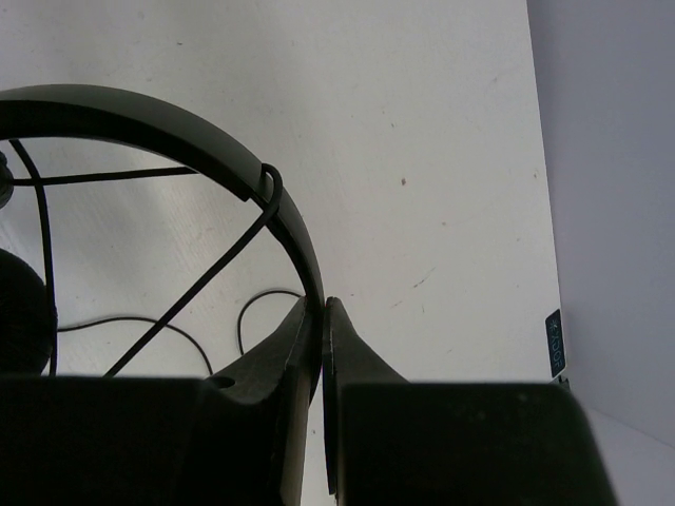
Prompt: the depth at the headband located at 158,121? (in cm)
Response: 10.0

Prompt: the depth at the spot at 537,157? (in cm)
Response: 50.4

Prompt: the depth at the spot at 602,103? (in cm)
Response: 43.8

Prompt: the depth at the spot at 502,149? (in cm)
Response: 47.2

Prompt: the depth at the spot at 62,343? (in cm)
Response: 29.4

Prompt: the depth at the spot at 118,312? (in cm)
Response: 30.8

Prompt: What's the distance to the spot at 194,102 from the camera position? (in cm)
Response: 30.5

